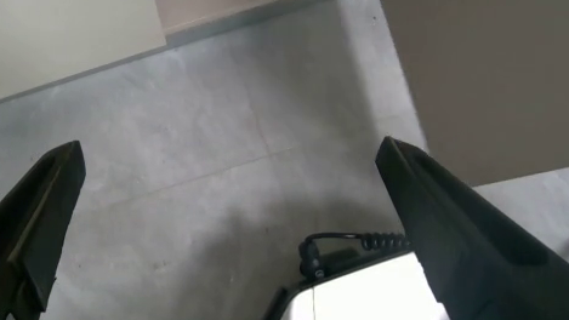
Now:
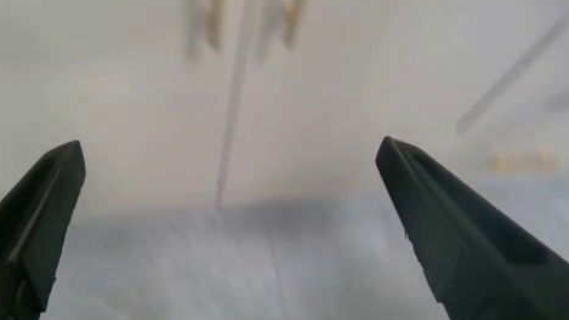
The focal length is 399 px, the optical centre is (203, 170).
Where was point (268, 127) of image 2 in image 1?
out of view
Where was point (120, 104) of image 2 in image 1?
out of view
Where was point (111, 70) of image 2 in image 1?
out of view
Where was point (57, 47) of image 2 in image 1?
out of view
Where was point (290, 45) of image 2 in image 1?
out of view
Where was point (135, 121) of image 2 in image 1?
out of view
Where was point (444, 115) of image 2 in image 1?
out of view
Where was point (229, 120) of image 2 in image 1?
out of view
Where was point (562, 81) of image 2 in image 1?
out of view
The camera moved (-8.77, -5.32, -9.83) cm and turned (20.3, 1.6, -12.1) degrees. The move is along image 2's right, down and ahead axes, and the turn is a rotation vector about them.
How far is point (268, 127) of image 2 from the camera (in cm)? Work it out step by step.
Match in image 1: out of view, so can't triangulate
Estimated depth ≈ 61.4 cm
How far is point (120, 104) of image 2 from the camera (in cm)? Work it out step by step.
Match in image 1: out of view, so can't triangulate
Estimated depth ≈ 51.7 cm
